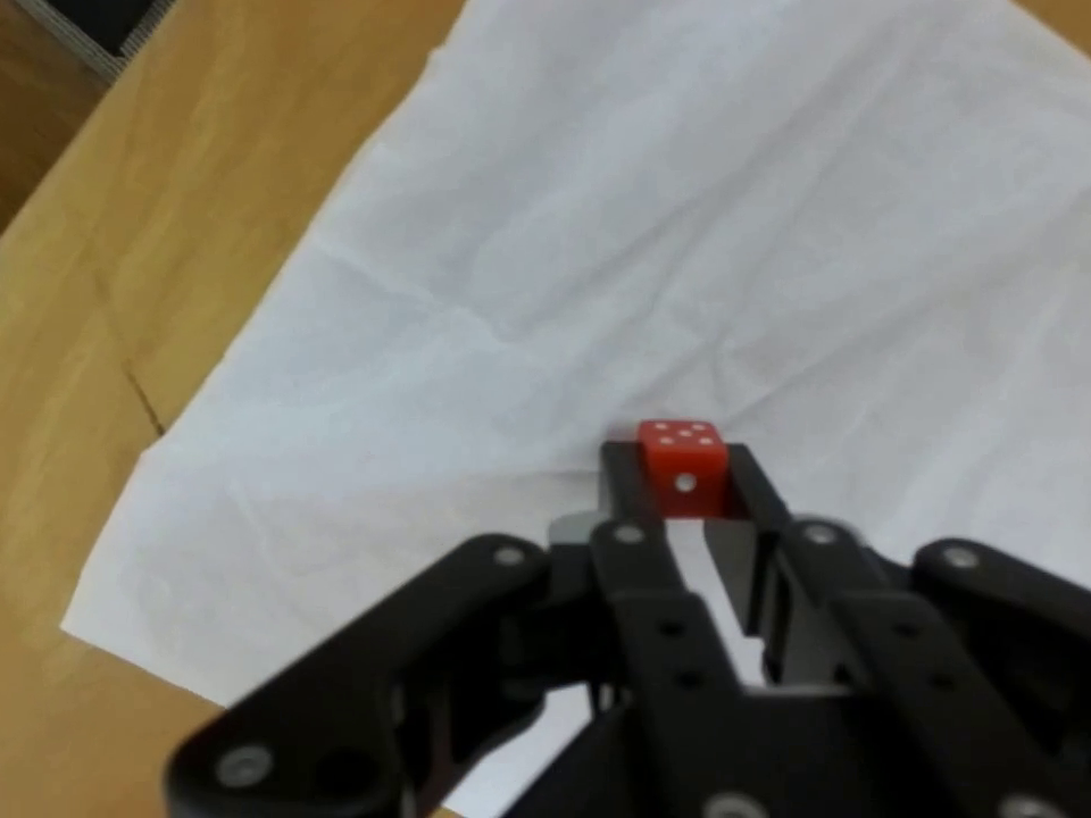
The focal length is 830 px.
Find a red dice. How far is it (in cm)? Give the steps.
Position in the image: (683, 468)
Edge pixels: (646, 469), (727, 469)
Span in pixels = 727 − 646 = 81 px
Real span ≈ 1.5 cm
Distance = focal length × real span / span in pixels = 830 × 1.5 / 81 = 15.4 cm
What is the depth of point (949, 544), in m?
0.123
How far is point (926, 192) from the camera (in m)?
0.164
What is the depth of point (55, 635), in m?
0.193
